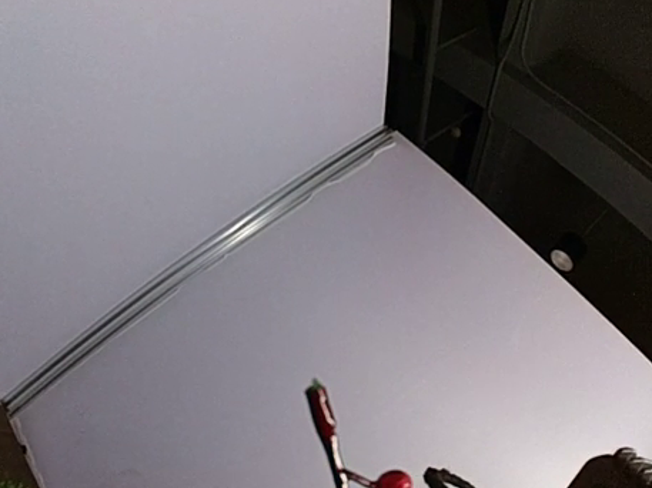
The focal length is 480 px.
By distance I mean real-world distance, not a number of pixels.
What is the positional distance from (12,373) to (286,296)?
524mm

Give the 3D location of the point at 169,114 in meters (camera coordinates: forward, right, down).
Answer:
(0.647, -0.224, -0.186)

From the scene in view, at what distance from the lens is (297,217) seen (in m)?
0.940

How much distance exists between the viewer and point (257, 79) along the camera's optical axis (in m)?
0.718

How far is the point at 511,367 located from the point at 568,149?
6.631ft

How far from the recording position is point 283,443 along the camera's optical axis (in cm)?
70.2

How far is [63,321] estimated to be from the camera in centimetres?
74.1

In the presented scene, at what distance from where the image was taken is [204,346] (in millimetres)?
803

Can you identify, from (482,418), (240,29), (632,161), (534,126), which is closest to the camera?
(240,29)

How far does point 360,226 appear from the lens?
0.921 meters

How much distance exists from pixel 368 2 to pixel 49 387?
895 mm

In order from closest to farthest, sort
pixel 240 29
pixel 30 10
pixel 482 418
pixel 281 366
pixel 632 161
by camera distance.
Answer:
pixel 30 10 → pixel 240 29 → pixel 482 418 → pixel 281 366 → pixel 632 161

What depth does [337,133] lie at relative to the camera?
947mm

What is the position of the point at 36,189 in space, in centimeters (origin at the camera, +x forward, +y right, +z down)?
(56.1, -38.6, -7.9)

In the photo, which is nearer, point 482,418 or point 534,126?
point 482,418

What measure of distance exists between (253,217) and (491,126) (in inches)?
92.91

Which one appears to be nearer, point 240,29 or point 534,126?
point 240,29

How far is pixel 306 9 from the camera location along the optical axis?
0.680 metres

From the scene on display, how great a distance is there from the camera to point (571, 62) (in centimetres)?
229.9

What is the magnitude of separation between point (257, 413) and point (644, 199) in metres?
2.233

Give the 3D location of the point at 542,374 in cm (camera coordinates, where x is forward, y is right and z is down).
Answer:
(73.3, 36.6, 21.7)

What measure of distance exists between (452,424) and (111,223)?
620mm

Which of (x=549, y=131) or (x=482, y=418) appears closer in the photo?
(x=482, y=418)
